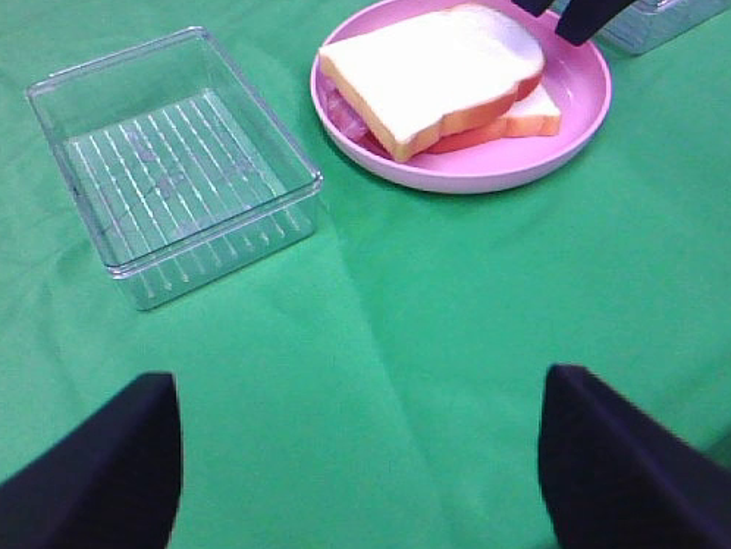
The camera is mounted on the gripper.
the depth at the surface at 320,16?
A: 18.0 cm B: 33.1 cm C: 60.8 cm
C
For this photo, is the surface at 150,106 or the surface at 604,245 closer to the camera?
A: the surface at 604,245 B: the surface at 150,106
A
How far off is the surface at 695,286 from whoever took this picture?
A: 94.9 cm B: 43.2 cm C: 19.7 cm
B
Need depth of the surface at 172,514 from the camera.
A: 6.4 cm B: 11.8 cm
B
Can you tell how far the surface at 511,294 is from the camera?
A: 187.5 cm B: 89.9 cm C: 43.1 cm
C
Has the surface at 113,74 got more than 40 cm of space between it and the camera?
A: No B: Yes
B
If you measured straight from the surface at 150,106 to the surface at 113,74 with a ruler, what would you get?
A: 2.7 cm B: 3.8 cm
B
Length of the straight line joining the surface at 695,286 and the surface at 320,16?
A: 9.8 cm B: 71.8 cm C: 36.9 cm D: 19.0 cm
C
